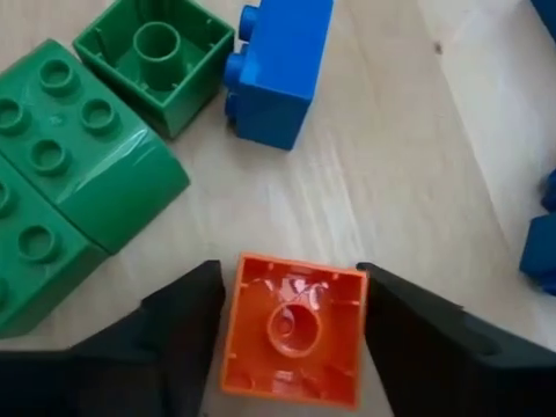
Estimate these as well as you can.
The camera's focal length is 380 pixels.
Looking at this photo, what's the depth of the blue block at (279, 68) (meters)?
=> 0.091 meters
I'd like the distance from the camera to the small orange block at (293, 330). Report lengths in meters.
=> 0.087 meters
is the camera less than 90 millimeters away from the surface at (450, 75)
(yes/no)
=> no
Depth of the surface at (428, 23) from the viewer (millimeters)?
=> 138 millimeters
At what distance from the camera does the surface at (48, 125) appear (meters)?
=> 0.090 meters
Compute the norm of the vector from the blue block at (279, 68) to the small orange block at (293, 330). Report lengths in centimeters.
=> 6.2 centimeters
